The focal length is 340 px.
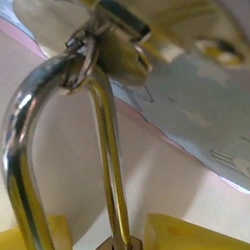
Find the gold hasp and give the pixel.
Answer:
[156, 18]

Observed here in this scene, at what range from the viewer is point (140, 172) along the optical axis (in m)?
0.104

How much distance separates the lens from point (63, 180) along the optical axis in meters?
0.096

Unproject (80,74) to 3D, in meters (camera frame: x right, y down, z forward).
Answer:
(-0.008, -0.009, 0.060)

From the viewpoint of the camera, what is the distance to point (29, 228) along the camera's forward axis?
5.7cm

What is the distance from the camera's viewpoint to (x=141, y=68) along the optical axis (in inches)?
2.58

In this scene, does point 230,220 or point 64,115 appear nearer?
point 64,115

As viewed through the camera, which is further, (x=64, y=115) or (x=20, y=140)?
(x=64, y=115)

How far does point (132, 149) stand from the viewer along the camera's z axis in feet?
0.337

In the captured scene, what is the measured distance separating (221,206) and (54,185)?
5.7cm

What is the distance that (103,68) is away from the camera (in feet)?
0.226

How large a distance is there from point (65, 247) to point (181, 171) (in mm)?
42

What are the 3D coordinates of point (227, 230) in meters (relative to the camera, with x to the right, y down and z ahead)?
(0.034, 0.035, 0.118)

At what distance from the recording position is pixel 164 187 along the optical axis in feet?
0.355

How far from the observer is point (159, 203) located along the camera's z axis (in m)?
0.108

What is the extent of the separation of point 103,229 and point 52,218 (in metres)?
0.018
